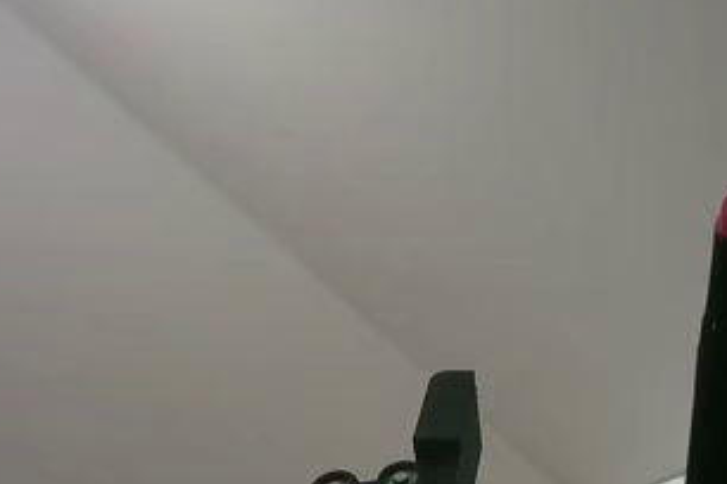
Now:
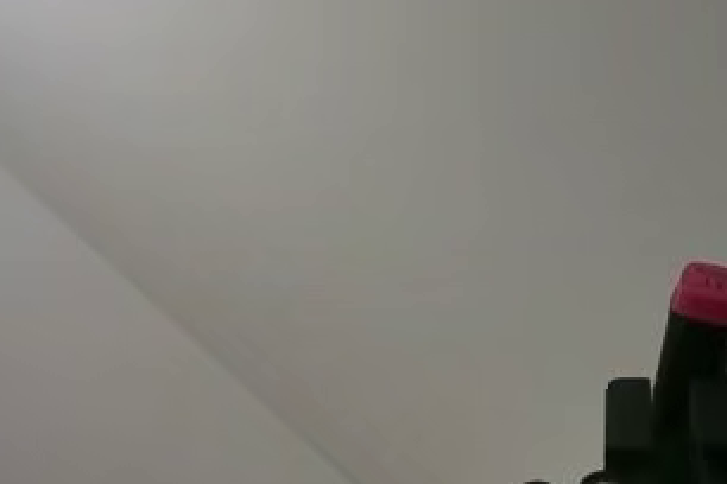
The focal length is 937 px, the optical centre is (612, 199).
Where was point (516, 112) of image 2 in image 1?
[618, 70]
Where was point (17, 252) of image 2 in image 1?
[182, 223]
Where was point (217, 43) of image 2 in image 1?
[344, 23]
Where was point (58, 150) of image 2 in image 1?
[211, 129]
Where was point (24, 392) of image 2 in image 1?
[197, 348]
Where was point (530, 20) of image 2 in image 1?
out of view
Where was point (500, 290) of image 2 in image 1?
[612, 240]
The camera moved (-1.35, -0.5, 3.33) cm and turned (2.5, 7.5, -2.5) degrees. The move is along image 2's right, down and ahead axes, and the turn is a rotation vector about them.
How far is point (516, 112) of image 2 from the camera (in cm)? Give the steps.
Match in image 1: (618, 70)
Lens distortion: small
Without the rotation = (618, 70) rotated by (-2.5, -7.5, 2.5) degrees = (500, 108)
Shift in x = 500 - 516 = -16 px
Pixels from centre = 500 - 612 = -112 px
Depth = (focal length · move right - pixels from centre · move ahead) / shift = (937 · (-1.35) - (-112) · 3.33) / (-16) = (-1264.95 - (-372.96)) / (-16) = -891.99 / (-16) = 55.7 cm
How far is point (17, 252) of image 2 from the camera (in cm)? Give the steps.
Match in image 1: (182, 223)
Lens distortion: too large to triangulate
Depth ≈ 89.8 cm
